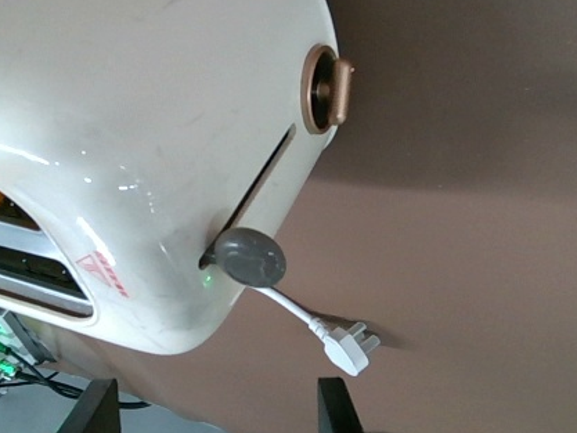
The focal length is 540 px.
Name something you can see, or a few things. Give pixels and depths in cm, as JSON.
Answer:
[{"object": "grey toaster button", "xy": [246, 259], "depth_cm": 17.0}, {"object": "copper round dial", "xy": [327, 93], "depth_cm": 23.8}]

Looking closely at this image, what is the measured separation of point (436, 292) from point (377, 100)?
0.157 m

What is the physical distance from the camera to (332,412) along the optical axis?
0.127m

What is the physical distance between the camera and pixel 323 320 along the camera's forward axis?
457 millimetres

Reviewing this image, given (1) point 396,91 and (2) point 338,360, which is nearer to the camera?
(1) point 396,91

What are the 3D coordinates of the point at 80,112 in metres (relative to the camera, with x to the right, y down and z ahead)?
(-0.060, -0.030, 0.151)

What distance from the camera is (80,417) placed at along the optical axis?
12.3 cm

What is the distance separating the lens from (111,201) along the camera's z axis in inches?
6.01

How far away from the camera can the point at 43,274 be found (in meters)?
0.227

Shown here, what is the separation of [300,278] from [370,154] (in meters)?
0.149

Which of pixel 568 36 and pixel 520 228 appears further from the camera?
pixel 520 228

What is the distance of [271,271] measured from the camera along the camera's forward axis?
0.170m

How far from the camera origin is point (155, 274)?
16.8 centimetres

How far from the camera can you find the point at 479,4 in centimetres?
23.0

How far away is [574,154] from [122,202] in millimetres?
218

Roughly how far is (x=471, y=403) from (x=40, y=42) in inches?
17.04

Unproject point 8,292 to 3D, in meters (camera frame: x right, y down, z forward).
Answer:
(-0.133, 0.036, 0.245)

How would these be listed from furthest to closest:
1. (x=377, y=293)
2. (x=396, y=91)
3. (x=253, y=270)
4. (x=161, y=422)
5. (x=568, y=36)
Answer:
1. (x=161, y=422)
2. (x=377, y=293)
3. (x=396, y=91)
4. (x=568, y=36)
5. (x=253, y=270)
